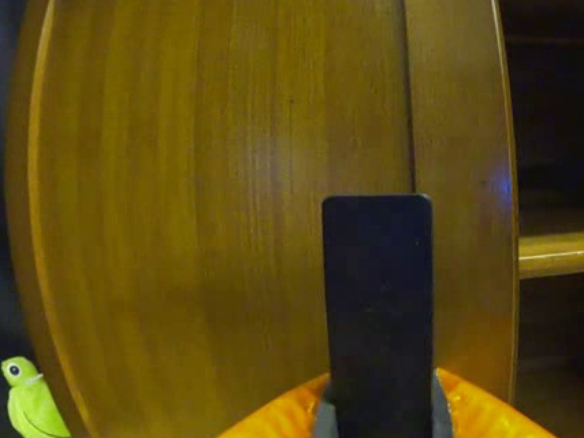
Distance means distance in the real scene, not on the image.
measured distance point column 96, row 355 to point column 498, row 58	28 centimeters
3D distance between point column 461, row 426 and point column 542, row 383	55 centimeters
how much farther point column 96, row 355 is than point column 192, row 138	4 centimeters
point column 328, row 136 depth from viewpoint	18 centimeters
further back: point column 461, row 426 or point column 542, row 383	Point column 542, row 383
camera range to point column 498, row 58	15 centimeters
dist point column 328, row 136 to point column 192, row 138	7 centimeters
